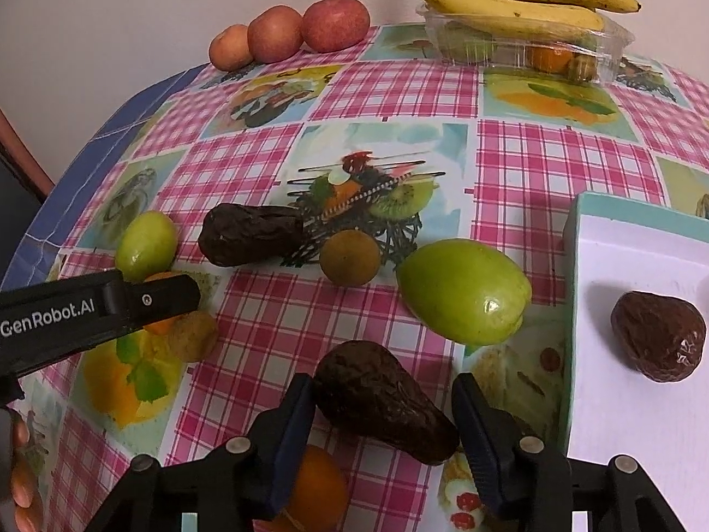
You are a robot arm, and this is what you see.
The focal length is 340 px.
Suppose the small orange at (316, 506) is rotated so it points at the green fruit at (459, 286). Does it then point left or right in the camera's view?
right

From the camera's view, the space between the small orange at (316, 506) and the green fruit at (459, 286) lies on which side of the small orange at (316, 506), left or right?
right

